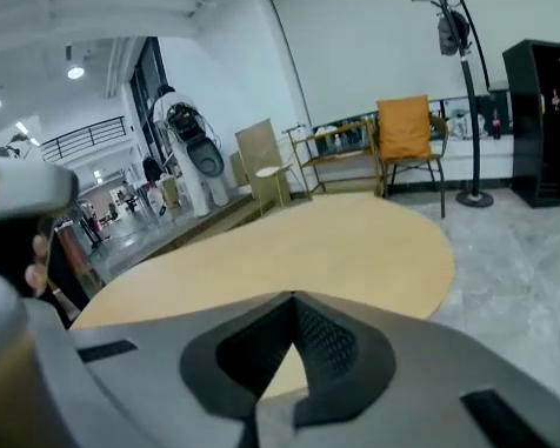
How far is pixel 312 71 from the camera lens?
4.613ft

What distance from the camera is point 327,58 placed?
4.105 ft

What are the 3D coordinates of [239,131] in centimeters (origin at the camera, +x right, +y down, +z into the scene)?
(-54.3, -119.6, 209.3)

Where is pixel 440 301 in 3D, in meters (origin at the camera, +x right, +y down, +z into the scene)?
(0.204, 0.107, 0.172)

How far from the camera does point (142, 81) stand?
3217mm

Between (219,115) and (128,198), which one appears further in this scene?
(128,198)

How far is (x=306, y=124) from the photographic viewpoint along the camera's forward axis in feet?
5.575

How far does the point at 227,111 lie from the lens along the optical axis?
2032mm

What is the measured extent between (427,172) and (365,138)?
0.650m

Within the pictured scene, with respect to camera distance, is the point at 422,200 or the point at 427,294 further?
the point at 422,200

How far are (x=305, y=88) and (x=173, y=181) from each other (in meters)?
2.595

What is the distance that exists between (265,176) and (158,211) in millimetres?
2425

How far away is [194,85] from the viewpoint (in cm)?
211.8

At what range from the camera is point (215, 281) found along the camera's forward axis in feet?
1.252

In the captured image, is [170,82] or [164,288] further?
[170,82]

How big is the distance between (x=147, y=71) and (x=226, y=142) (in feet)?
12.342

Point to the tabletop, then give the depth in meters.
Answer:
(300, 245), 0.408 meters

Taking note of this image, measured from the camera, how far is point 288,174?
201.7 centimetres

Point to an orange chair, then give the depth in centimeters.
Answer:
(404, 129), 98.7 centimeters
